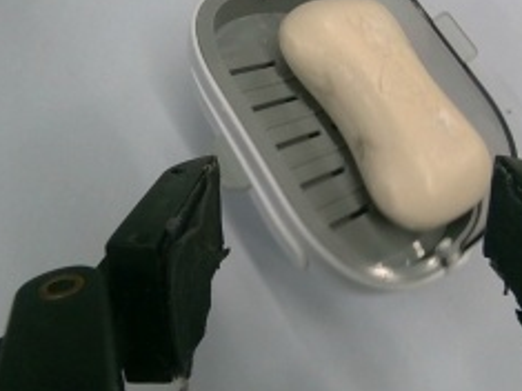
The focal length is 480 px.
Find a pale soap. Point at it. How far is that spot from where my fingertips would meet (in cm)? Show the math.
Where the fingertips would meet: at (352, 201), depth ≈ 11.2 cm
Pale soap: at (412, 136), depth ≈ 15.6 cm
Forward = object depth − fingertip depth = 15.6 − 11.2 = 4.4 cm
Right of the fingertips ≈ 2.3 cm
Down from the fingertips ≈ -1.8 cm
Straight-line distance = √(forward² + right² + down²) = √(4.4² + 2.3² + (-1.8)²) = 5.3 cm
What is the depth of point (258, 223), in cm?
20.1
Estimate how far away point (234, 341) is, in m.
0.188
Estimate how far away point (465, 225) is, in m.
0.159
